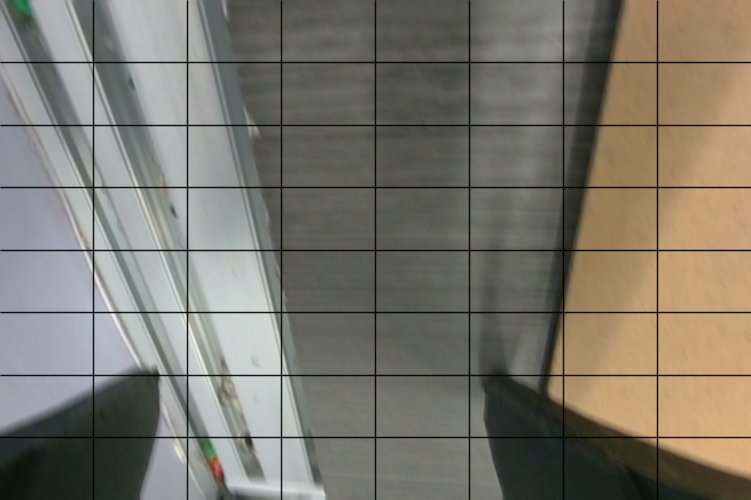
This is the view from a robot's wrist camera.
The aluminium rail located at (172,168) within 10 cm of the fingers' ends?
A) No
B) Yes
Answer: B
